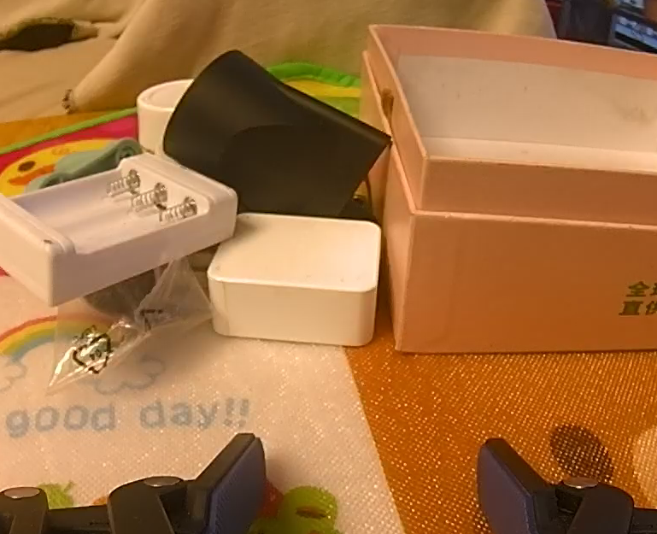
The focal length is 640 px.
what depth is the spot at pixel [204, 492] at
Give it in centimetres.
=> It's roughly 10.4 cm from the lens.
At what distance from the camera does the spot at pixel [192, 377] appear (centimetres)?
=> About 19.4 cm.
The spot at pixel [503, 453] or the spot at pixel [275, 153]: which one is nearer the camera?
=> Should be the spot at pixel [503, 453].
Can you tell if the spot at pixel [652, 107] is closer to the camera than the spot at pixel [262, 120]?
=> no
